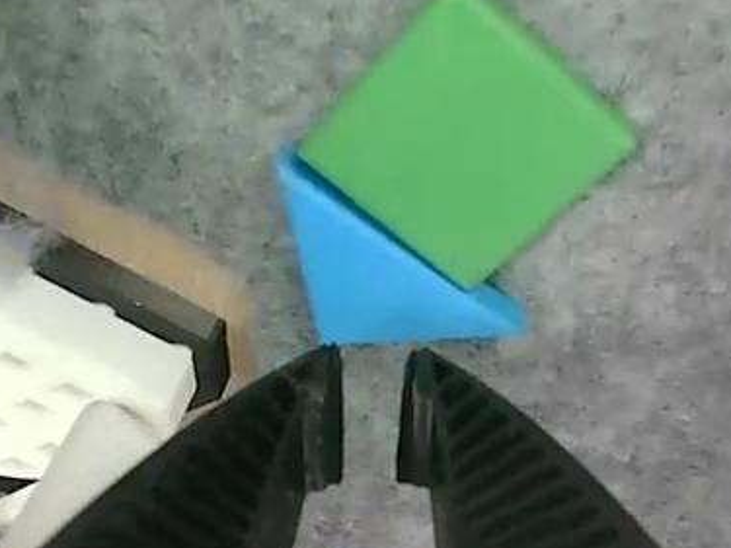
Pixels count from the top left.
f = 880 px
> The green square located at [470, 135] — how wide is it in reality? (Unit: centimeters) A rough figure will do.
4 centimeters
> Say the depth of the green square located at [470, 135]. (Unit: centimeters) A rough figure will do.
13 centimeters
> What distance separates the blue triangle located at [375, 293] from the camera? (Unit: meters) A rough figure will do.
0.14 meters
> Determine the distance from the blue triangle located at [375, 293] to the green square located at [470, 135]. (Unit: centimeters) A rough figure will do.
3 centimeters
